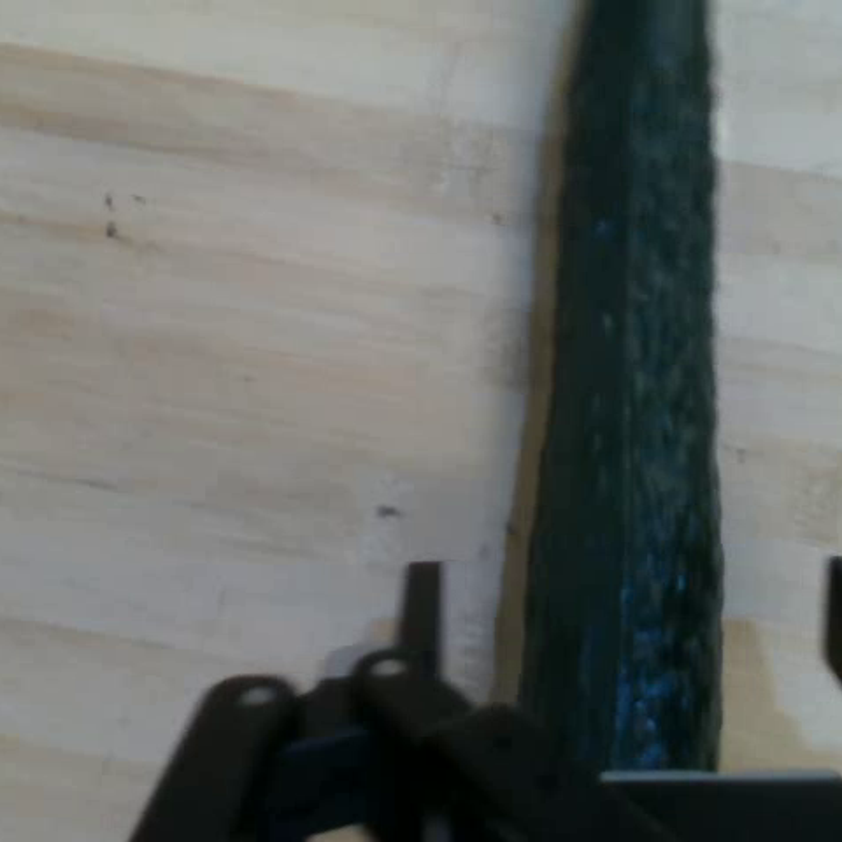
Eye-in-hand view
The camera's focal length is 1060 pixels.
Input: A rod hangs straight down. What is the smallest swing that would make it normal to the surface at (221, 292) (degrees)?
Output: 0°.
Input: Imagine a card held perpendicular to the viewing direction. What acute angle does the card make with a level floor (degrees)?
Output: 19°.
